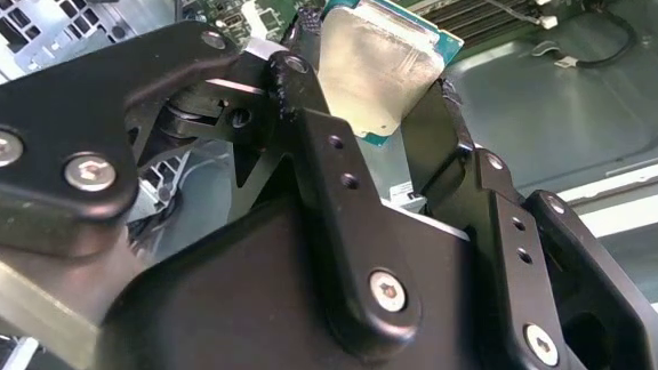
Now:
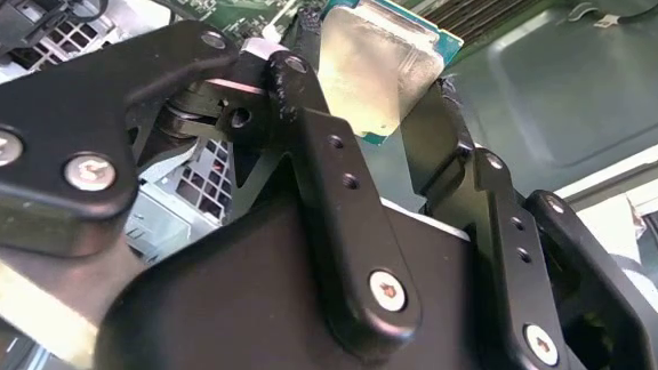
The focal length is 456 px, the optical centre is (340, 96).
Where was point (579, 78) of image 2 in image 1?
[534, 109]
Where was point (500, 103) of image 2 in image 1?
hidden
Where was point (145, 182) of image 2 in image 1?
hidden
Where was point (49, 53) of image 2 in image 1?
out of view
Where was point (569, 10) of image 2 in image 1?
[533, 46]
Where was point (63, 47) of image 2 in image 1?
out of view
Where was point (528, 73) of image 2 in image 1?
[487, 97]
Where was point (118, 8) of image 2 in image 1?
out of view
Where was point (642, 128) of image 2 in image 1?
[586, 164]
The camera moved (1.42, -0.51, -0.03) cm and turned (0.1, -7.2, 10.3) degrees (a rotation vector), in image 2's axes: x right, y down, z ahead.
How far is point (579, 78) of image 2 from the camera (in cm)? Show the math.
In image 1: (534, 109)
Lens distortion: small
Corrected for the turn = (534, 109) rotated by (-0.1, 7.2, -10.3) degrees = (605, 68)
Parallax in x = 605 - 579 = 26 px
Pixels from centre = 605 - 340 = 265 px
Depth = (focal length * move right - pixels from centre * move ahead) / parallax = (456 * 1.42 - 265 * (-0.03)) / 26 = (647.52 - (-7.95)) / 26 = 655.47 / 26 = 25.2 cm
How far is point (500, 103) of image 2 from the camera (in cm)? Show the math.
In image 1: hidden, so can't triangulate
Depth ≈ 28.5 cm
